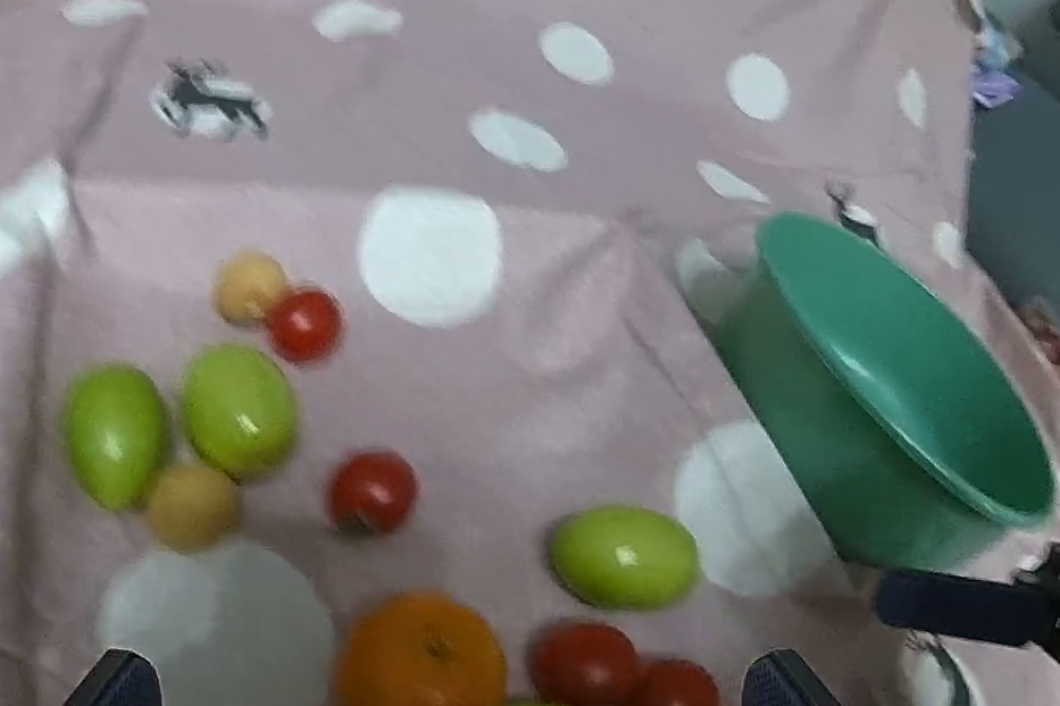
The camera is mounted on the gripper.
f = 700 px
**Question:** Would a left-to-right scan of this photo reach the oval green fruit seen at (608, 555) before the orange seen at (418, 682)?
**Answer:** no

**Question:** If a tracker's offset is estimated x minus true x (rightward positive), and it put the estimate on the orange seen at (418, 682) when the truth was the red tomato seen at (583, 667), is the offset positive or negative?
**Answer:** negative

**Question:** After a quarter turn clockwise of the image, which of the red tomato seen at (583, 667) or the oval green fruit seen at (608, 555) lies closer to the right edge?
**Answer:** the oval green fruit

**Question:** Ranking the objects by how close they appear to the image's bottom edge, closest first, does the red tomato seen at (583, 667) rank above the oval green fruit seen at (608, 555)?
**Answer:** yes

